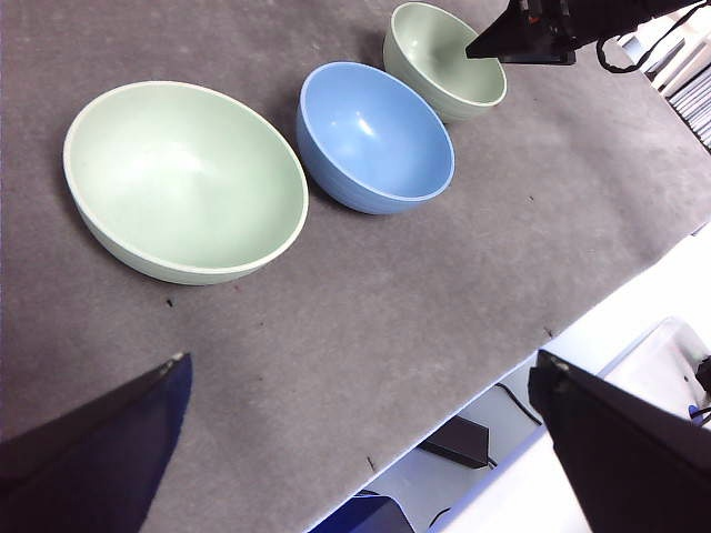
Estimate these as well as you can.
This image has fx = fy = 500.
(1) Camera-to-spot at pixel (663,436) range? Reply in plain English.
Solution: Roughly 3.0 inches.
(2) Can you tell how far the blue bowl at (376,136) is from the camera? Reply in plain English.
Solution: Estimated at 18.2 inches.
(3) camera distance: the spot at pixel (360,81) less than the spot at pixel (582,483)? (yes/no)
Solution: No.
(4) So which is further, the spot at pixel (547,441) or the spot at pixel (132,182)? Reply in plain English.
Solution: The spot at pixel (132,182) is further away.
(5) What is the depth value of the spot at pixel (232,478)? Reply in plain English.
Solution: Roughly 3.8 inches from the viewpoint.
